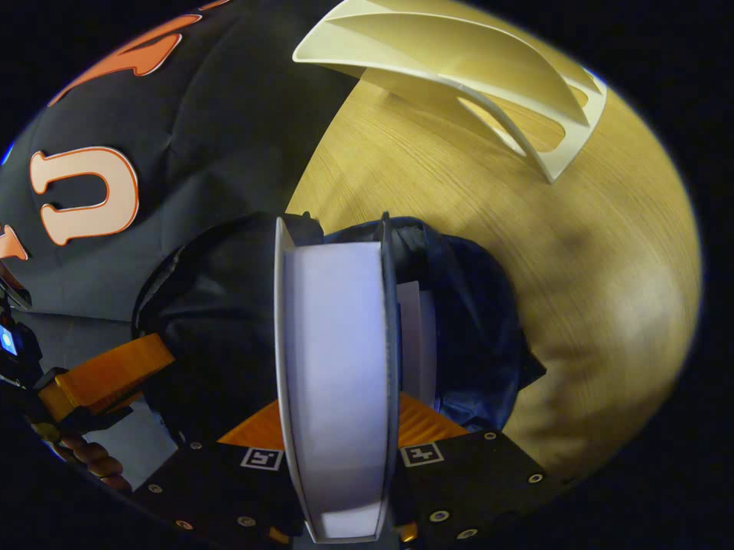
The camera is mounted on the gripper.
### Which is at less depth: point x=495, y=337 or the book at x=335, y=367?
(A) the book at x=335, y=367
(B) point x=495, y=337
(A) the book at x=335, y=367

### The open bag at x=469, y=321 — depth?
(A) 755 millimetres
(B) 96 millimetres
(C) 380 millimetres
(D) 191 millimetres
(D) 191 millimetres

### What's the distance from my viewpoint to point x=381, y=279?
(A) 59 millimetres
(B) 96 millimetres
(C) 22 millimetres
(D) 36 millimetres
(B) 96 millimetres

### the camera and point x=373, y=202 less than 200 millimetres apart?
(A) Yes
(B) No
(B) No

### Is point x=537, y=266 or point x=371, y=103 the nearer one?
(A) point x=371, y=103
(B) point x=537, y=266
(B) point x=537, y=266

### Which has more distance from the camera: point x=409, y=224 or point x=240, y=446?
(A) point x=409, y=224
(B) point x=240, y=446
(A) point x=409, y=224

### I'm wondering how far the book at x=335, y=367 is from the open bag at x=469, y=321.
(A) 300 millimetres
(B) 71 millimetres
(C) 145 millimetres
(C) 145 millimetres

